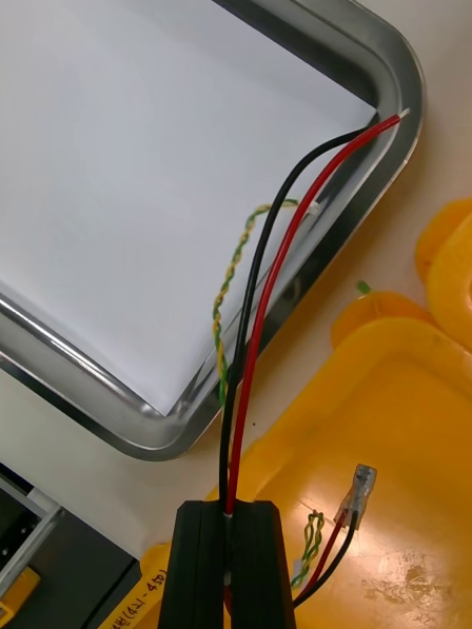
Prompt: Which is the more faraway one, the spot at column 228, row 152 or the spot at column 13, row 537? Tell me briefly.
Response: The spot at column 13, row 537 is farther.

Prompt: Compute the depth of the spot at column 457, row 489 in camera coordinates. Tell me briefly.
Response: I'd estimate 9.8 in.

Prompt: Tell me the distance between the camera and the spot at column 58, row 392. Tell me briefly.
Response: Estimated at 10.0 in.

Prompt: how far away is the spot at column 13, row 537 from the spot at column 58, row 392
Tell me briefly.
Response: The distance is about 17.1 in.

